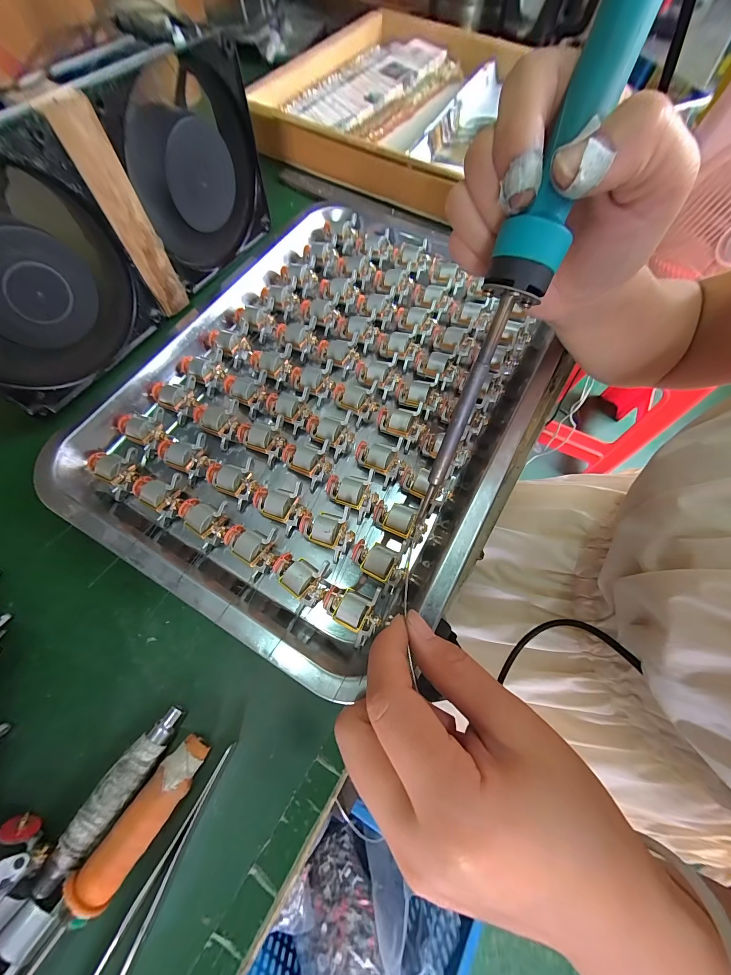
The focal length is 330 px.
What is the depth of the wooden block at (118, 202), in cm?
21.5
